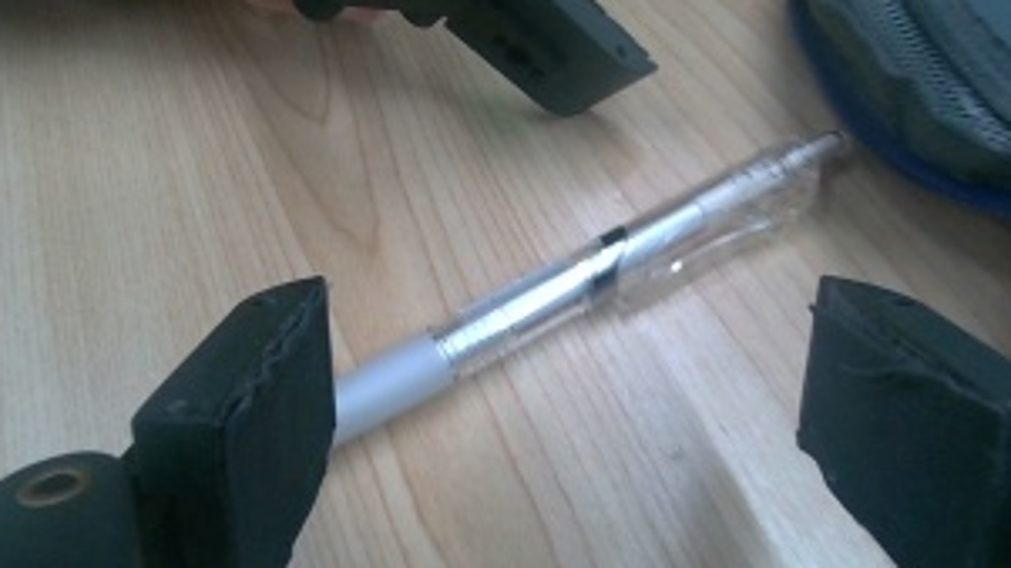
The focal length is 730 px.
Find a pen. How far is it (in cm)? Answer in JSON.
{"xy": [653, 253], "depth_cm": 13.9}
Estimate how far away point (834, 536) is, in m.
0.120
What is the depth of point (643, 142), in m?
0.163
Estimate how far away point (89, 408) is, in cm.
13.8
